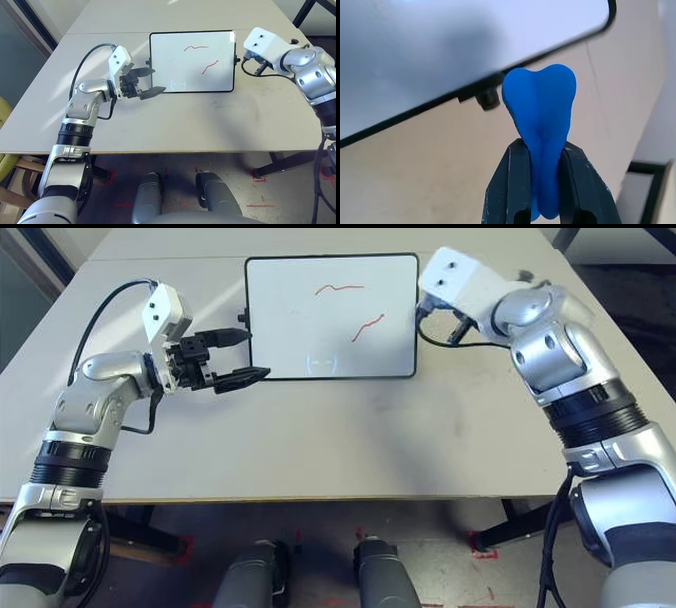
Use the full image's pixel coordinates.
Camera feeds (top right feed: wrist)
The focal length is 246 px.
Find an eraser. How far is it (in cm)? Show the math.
Position in the image: (539, 124)
Edge pixels: (537, 71), (551, 219)
Size in pixels = √((551 − 537)² + (219 − 71)²) = 149 px
True size ≈ 6.5 cm
Depth = focal length × true size ÷ size in pixels = 246 × 6.5 ÷ 149 = 10.7 cm
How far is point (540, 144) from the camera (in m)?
0.106
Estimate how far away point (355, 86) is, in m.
0.151
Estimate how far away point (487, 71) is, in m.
0.167
